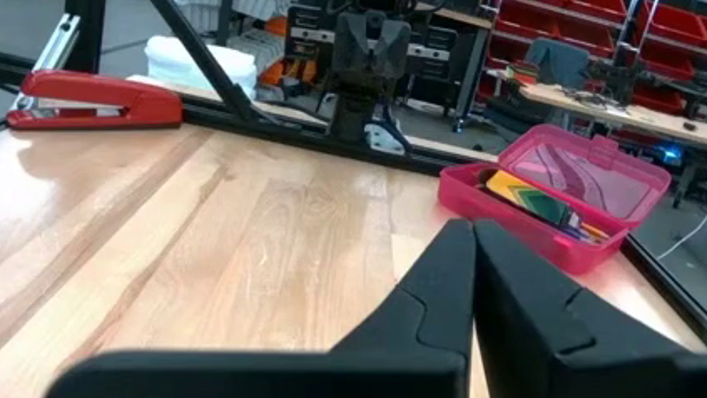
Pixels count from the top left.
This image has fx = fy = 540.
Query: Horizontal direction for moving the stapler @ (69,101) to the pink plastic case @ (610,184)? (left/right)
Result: right
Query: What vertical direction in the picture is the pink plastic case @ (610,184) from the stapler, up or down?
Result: down
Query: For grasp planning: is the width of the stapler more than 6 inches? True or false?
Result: False
